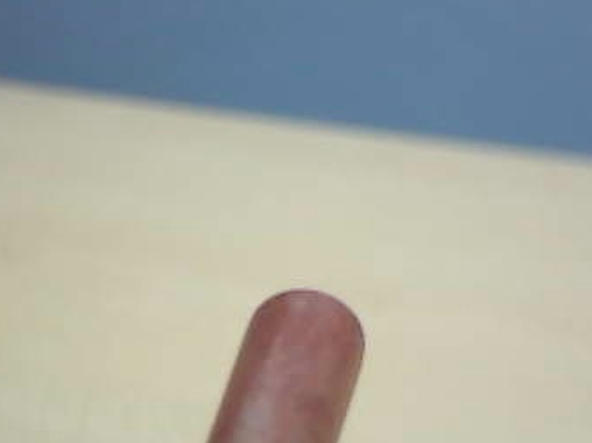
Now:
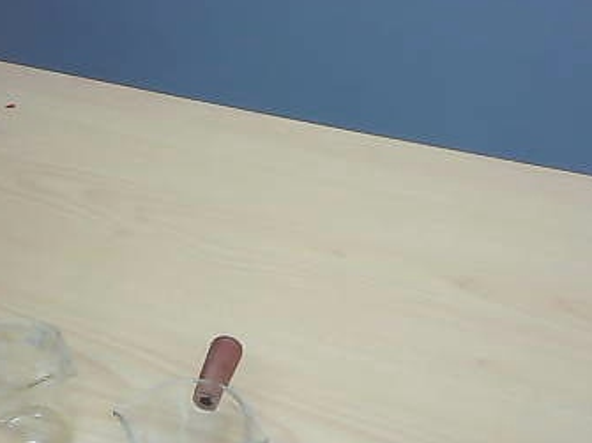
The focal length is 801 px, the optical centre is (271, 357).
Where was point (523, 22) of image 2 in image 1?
out of view
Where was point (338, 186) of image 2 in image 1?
[350, 196]
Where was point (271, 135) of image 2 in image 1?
[232, 134]
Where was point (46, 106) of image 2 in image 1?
out of view
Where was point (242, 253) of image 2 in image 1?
[198, 304]
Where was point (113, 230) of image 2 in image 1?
out of view
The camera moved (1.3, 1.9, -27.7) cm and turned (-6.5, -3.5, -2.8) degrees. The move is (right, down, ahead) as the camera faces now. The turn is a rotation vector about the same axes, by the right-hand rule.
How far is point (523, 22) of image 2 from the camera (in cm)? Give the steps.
Match in image 1: out of view, so can't triangulate
Estimated depth: about 63.1 cm
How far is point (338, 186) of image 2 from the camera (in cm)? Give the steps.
Match in image 1: (350, 196)
Lens distortion: small
Corrected for the turn = (350, 196) rotated by (6.5, 3.5, 2.8) degrees = (413, 103)
Shift in y = 103 - 186 = -83 px
Pixels from centre = 103 - 357 = -254 px
Depth = (focal length * move down - pixels from centre * move ahead) / shift = (801 * 1.9 - (-254) * (-27.7)) / (-83) = (1521.9 - 7035.8) / (-83) = -5513.9 / (-83) = 66.4 cm
